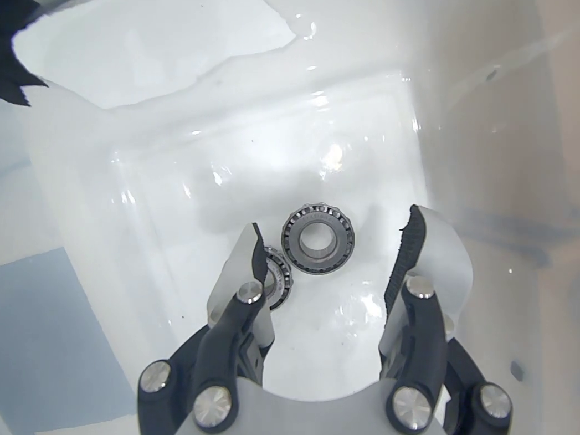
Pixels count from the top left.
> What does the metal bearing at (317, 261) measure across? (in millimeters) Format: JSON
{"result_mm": 38}
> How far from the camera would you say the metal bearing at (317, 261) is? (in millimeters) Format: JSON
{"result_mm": 142}
